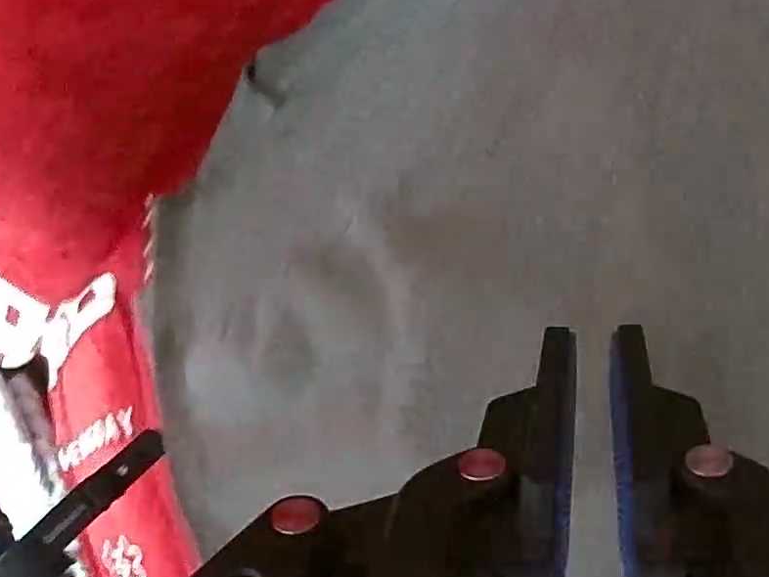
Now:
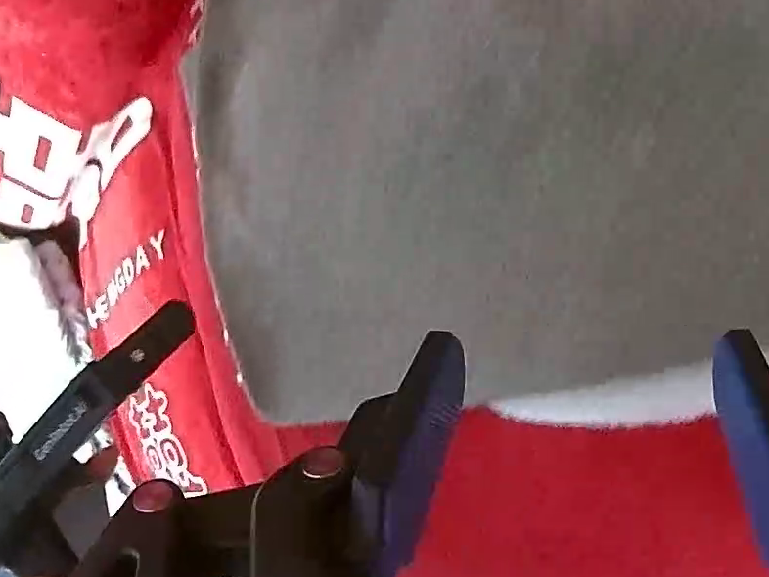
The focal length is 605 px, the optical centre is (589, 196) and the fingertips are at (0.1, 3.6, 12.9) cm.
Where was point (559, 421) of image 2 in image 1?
out of view
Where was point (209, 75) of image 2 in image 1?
[163, 330]
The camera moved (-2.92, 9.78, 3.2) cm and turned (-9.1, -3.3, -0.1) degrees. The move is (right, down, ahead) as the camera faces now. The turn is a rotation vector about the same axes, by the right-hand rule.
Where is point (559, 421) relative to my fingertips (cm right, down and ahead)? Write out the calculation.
Same point in image 1: out of view, so can't triangulate
Estimated depth ~ 18.5 cm
Right of the camera ~ -1.0 cm
Down from the camera ~ 7.2 cm
From the fingertips = (right, down, depth) - fingertips = (-1.0, 7.2, 18.5) - (0.1, 3.6, 12.9) = (-1.1, 3.6, 5.6) cm
If I closed now, would that point be between the fingertips? no
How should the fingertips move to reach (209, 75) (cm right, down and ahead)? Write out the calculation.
Same point in image 1: (163, 330)
Lens distortion: too large to triangulate
Estimated depth ~ 24.6 cm
Right of the camera ~ -18.4 cm
Down from the camera ~ -5.8 cm
From the fingertips = (right, down, depth) - fingertips = (-18.4, -5.8, 24.6) - (0.1, 3.6, 12.9) = (-18.5, -9.4, 11.7) cm
If I closed now, would that point be between the fingertips? no
